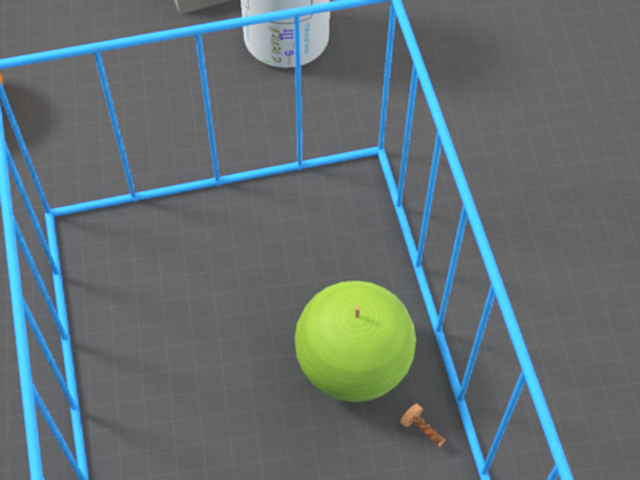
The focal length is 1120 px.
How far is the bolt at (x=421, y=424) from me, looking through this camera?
64.4 cm
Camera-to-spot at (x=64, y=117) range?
76.5 cm
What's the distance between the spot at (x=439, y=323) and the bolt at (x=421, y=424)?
6.3 cm
